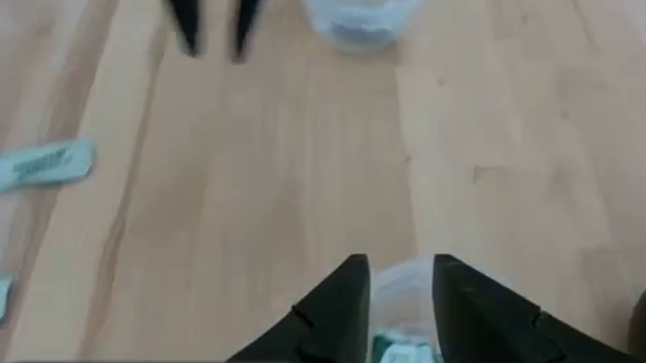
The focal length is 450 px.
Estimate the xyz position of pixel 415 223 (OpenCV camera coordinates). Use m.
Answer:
(0.062, 0.028, 0.296)

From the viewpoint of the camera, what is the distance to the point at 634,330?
0.768 feet

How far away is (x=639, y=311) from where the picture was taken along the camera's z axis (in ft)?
0.77

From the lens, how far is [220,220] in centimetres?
29.6

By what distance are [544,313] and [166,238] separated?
0.26 meters

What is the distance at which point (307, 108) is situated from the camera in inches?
13.60

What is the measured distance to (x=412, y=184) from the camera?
0.31 m

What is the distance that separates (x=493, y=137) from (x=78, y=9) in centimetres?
36.1

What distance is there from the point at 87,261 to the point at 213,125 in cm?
12.2

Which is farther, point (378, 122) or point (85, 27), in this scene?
point (85, 27)

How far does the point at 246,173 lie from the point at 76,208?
0.11 m

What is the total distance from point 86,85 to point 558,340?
37.5 centimetres

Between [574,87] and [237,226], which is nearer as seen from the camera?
[237,226]

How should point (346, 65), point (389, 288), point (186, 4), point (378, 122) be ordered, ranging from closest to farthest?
point (186, 4)
point (389, 288)
point (378, 122)
point (346, 65)

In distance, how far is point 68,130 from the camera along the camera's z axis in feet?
1.09

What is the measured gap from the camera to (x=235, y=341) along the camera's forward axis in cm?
25.7

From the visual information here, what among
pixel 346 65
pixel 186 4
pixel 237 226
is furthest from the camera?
pixel 346 65

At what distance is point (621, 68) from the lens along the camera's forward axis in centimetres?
37.4

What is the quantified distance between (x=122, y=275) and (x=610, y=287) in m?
0.31

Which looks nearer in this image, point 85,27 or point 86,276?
point 86,276

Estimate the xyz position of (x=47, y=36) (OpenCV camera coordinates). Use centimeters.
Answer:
(-22.2, -11.7, 38.2)

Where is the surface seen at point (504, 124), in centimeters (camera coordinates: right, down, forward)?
(14.1, -4.5, 34.1)

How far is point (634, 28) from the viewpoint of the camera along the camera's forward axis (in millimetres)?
402
